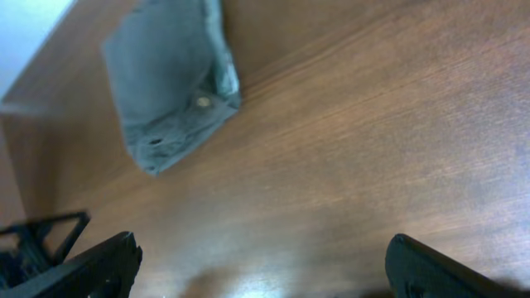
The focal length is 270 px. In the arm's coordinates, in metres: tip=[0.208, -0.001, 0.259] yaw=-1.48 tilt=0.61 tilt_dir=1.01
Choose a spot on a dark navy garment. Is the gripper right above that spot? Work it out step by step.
Dark navy garment: pixel (168, 56)
Spot straight below the gripper: (370, 162)
Offset right in the image ≈ -0.306 m
Offset up in the image ≈ 0.157 m
Image right, in the arm's axes = (cos(yaw), sin(yaw)) = (cos(-1.48), sin(-1.48)) = (0.091, -0.996)
Image up, in the arm's axes = (-sin(yaw), cos(yaw)) = (0.996, 0.091)
Move = offset right × image right + offset up × image up = -0.306 × (0.091, -0.996) + 0.157 × (0.996, 0.091) = (0.129, 0.319) m
Goal = tip + move = (0.208, -0.001) + (0.129, 0.319) = (0.337, 0.318) m
Length of the move = √(0.129² + 0.319²) = 0.344 m
Lined up (within 0.02 m)? 0.344 ≥ 0.02, so no
